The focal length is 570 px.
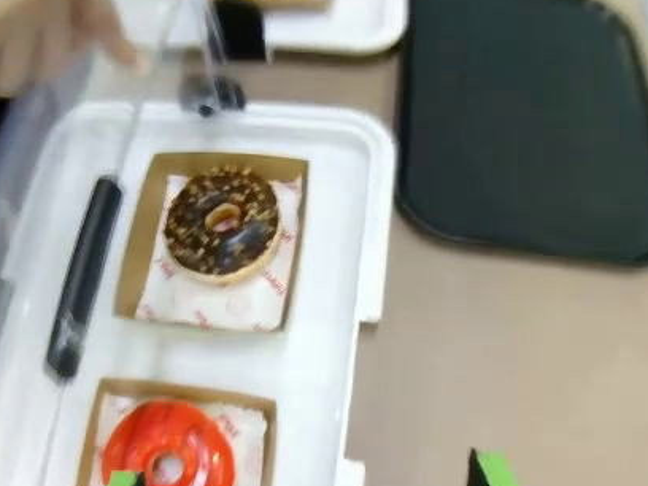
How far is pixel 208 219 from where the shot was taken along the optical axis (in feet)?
1.441

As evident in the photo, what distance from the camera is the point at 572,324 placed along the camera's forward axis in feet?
1.403

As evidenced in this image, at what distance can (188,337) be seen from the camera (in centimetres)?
42.0

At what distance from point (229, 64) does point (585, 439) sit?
0.461m

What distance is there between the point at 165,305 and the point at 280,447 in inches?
5.51

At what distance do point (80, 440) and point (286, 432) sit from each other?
0.158 m

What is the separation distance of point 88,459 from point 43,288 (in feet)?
0.524

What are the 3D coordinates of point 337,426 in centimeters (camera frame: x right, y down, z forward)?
(1.1, 12.8, 38.8)

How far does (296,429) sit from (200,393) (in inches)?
2.87

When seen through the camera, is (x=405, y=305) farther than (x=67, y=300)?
Yes

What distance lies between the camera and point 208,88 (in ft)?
1.499

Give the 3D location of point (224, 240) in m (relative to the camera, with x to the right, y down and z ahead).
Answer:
(-0.074, -0.003, 0.428)

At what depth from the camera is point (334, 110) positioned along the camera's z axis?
48.6cm

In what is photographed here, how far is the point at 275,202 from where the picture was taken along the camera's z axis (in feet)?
1.438

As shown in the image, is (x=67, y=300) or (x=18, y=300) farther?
(x=18, y=300)

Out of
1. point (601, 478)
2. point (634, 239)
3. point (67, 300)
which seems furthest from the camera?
point (634, 239)

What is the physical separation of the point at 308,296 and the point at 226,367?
0.083 metres

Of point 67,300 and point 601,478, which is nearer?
point 67,300

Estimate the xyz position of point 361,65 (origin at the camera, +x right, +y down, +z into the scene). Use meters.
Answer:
(0.038, -0.173, 0.543)

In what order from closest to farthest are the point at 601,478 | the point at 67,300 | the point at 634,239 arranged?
the point at 67,300 < the point at 601,478 < the point at 634,239

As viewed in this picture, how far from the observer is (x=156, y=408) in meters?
0.365

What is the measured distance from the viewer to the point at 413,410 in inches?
15.74

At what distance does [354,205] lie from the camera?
46.5 cm
